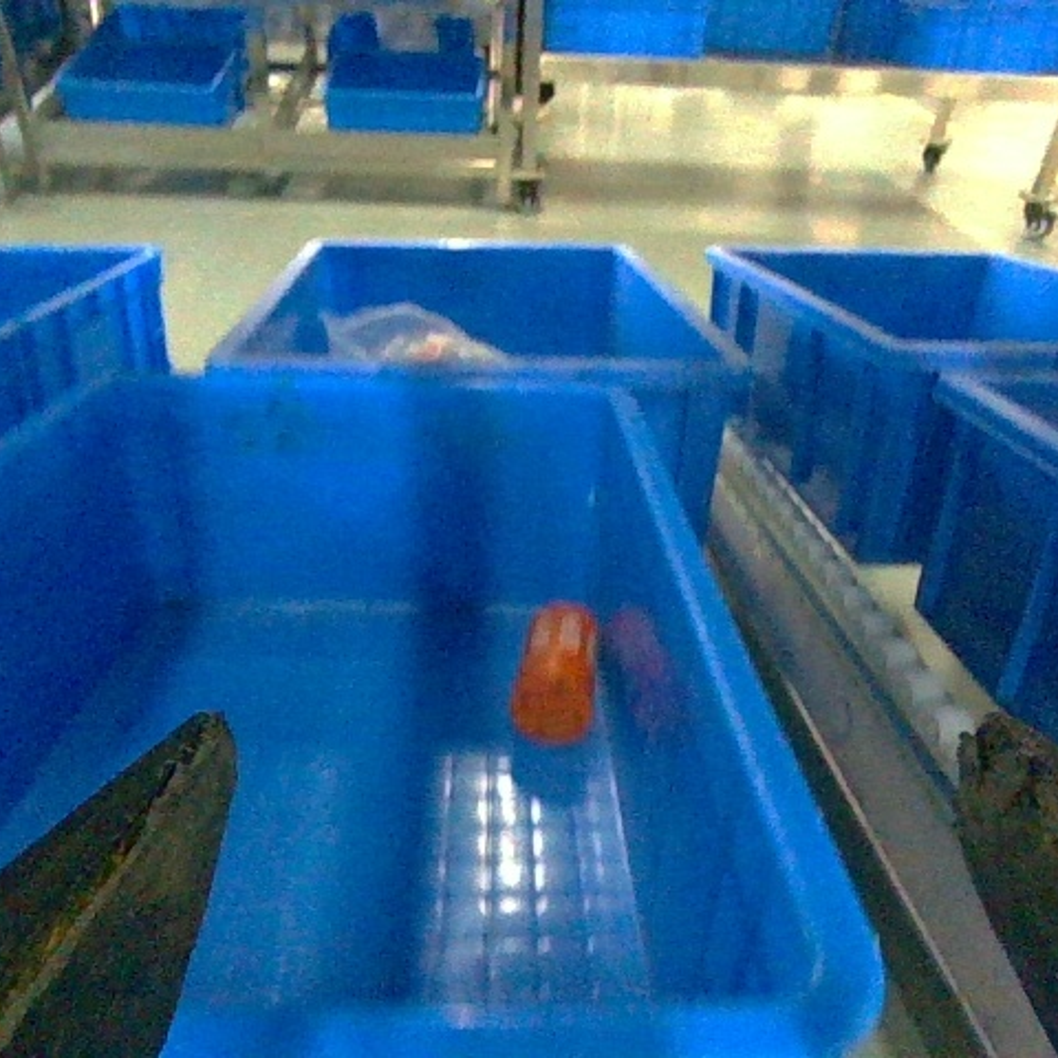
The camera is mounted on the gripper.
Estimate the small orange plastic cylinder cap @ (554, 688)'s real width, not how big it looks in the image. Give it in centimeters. approximately 4.2 centimeters
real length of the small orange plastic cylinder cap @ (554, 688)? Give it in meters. approximately 0.082 meters
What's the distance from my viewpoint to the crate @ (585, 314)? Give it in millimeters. approximately 983 millimeters
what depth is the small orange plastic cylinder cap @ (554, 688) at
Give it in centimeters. approximately 47.4 centimeters
